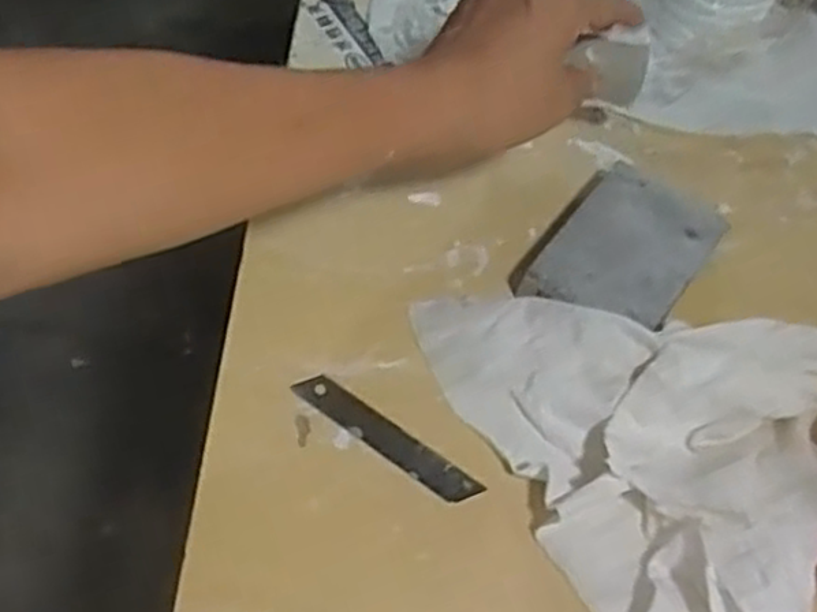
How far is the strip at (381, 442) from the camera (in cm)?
43.4
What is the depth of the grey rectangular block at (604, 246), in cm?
48.3
